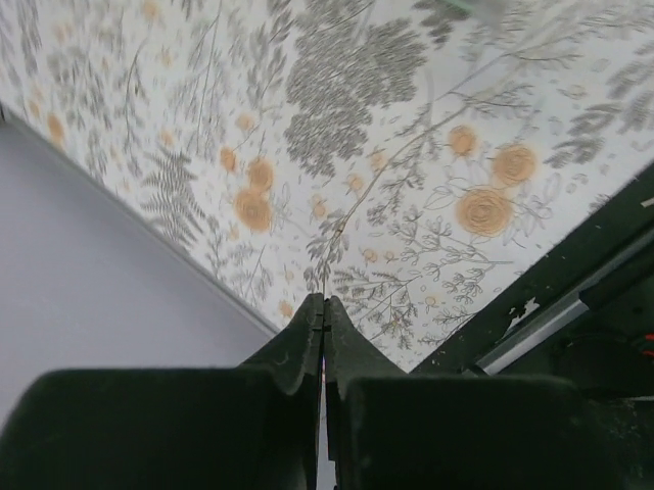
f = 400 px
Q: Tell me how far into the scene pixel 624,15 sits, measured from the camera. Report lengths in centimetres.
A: The depth is 21.8 cm.
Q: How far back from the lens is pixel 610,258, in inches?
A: 11.3 in.
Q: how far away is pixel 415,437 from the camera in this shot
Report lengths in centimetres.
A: Around 3.0 cm.
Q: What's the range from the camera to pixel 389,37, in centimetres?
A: I'd say 27.6 cm.
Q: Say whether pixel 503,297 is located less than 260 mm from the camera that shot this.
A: no
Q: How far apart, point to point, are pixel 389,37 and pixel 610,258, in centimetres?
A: 22.5 cm
